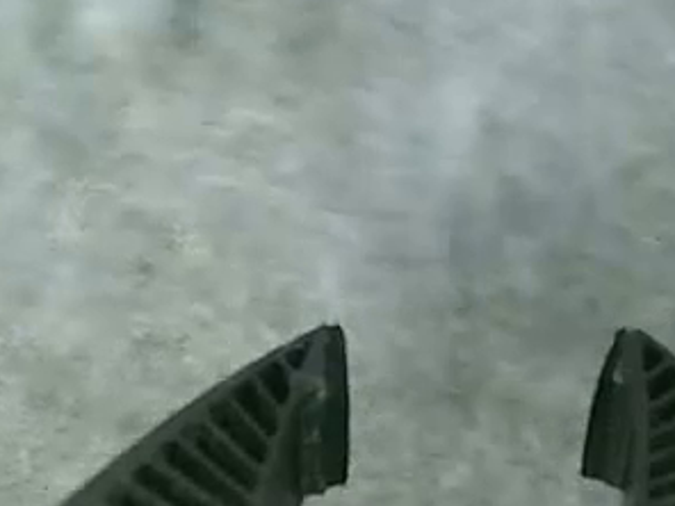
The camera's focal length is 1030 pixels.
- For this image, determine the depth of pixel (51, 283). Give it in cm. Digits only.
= 16.5
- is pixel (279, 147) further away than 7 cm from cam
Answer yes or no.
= Yes.
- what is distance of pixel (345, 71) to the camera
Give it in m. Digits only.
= 0.167
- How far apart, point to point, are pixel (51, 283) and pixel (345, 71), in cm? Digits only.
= 5.7
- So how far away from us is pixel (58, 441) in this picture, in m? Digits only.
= 0.165
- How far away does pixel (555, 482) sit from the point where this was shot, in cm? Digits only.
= 16.9
